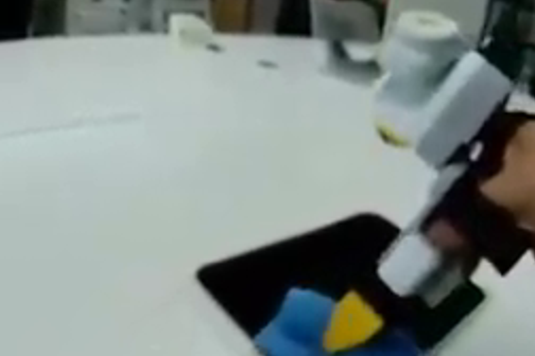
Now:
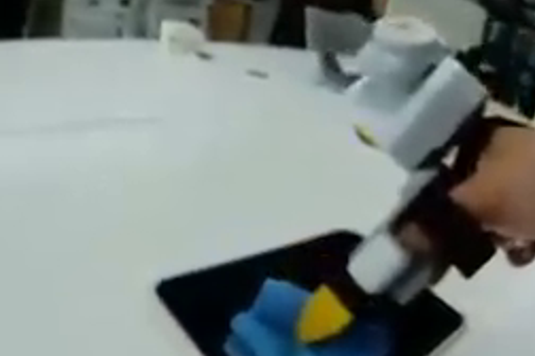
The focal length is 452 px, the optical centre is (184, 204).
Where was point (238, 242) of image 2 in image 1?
[259, 233]
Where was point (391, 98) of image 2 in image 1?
[414, 94]
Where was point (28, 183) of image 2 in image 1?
[46, 182]
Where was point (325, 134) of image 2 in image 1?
[339, 122]
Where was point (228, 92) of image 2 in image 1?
[238, 83]
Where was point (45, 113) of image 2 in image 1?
[58, 112]
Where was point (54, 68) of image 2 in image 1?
[63, 67]
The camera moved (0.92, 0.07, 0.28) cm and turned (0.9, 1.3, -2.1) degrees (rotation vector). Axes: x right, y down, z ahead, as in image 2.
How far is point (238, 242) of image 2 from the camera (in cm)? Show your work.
Match in image 1: (259, 233)
Lens distortion: small
Without the rotation = (259, 233) rotated by (-0.9, -1.3, 2.1) degrees = (247, 243)
Disparity in x = 247 - 238 = 9 px, too small to triangulate
Depth by eye ≈ 40.1 cm
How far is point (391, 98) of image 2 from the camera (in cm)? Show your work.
Match in image 1: (414, 94)
Lens distortion: too large to triangulate
Depth by eye ≈ 21.9 cm
